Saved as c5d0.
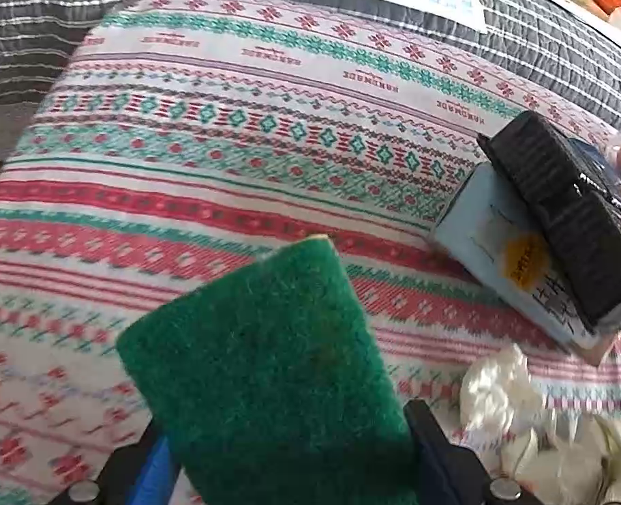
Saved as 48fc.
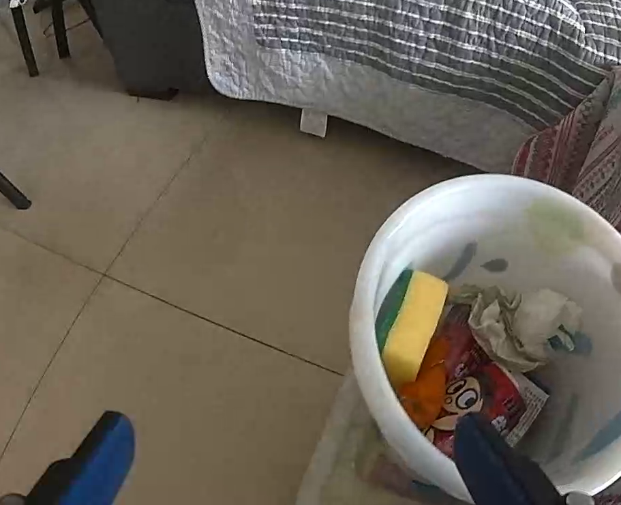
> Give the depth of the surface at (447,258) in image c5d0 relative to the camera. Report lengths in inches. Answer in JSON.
{"result_in": 8.7}
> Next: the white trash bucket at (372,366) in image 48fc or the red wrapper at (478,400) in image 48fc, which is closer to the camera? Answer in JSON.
{"result": "white trash bucket"}
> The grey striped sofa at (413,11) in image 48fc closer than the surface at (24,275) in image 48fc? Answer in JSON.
{"result": true}
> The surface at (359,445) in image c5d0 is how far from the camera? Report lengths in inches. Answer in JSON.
{"result_in": 3.6}
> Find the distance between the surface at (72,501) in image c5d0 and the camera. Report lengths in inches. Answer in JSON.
{"result_in": 2.4}
